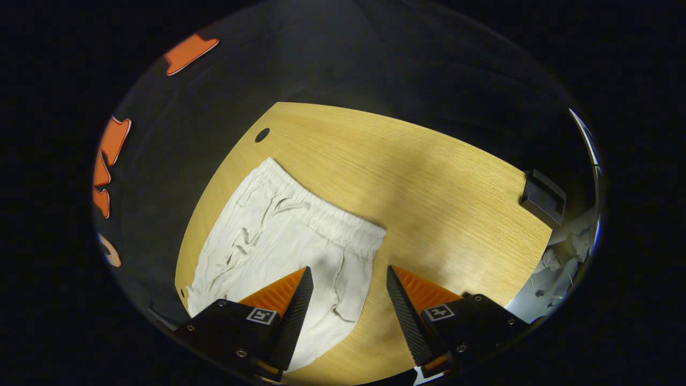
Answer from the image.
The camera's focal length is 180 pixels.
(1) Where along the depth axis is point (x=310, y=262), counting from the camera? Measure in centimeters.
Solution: 18.9 centimetres
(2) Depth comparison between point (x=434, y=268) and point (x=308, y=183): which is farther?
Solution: point (x=308, y=183)
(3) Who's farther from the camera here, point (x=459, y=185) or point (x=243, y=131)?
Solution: point (x=243, y=131)
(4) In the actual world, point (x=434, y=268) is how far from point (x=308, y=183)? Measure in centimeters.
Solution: 22.1 centimetres
